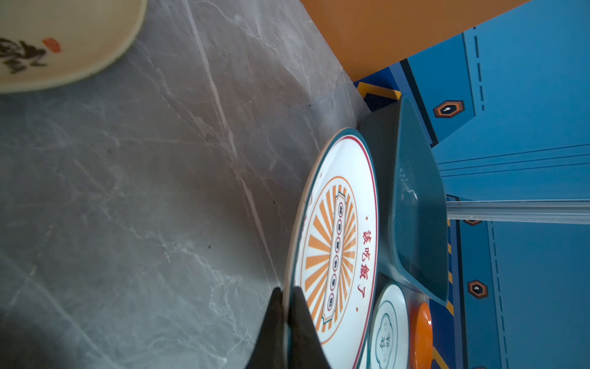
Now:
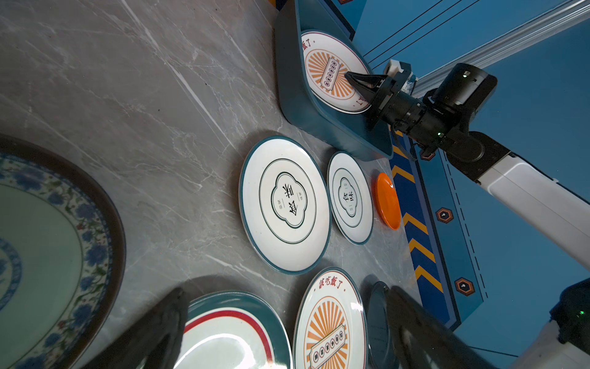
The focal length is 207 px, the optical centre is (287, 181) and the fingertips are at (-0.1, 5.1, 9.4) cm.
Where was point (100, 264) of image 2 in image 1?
out of view
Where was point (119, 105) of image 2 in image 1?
[161, 246]
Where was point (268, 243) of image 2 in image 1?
out of view
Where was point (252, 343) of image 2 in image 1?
out of view
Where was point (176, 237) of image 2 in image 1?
out of view
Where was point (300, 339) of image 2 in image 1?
out of view
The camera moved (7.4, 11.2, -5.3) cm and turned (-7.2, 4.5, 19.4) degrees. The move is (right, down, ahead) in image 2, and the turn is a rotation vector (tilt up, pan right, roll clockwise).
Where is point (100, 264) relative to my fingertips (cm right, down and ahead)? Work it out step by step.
In image 1: out of view, so can't triangulate
Estimated depth ~ 14.6 cm
Right of the camera ~ -13.2 cm
Down from the camera ~ 5.5 cm
Offset = (right, down, depth) - fingertips = (-13.2, 5.5, 14.6) - (-0.1, 5.1, 9.4) = (-13.1, 0.4, 5.2) cm
Between the fingers? no
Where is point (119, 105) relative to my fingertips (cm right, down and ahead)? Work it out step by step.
In image 1: (161, 246)
Lens distortion: small
Without the rotation = (161, 246) rotated by (7.2, -4.5, -19.4) degrees = (169, 262)
Disparity in y = 262 - 105 = 157 px
Pixels from centre = 262 - 181 = 81 px
Depth = (focal length * move down - pixels from centre * move ahead) / disparity = (207 * 11.2 - 81 * (-5.3)) / 157 = (2318.4 - (-429.3)) / 157 = 2747.7 / 157 = 17.5 cm
Right of the camera ~ -14.2 cm
Down from the camera ~ -6.0 cm
Offset = (right, down, depth) - fingertips = (-14.2, -6.0, 17.5) - (-0.1, 5.1, 9.4) = (-14.1, -11.1, 8.1) cm
Between the fingers? no
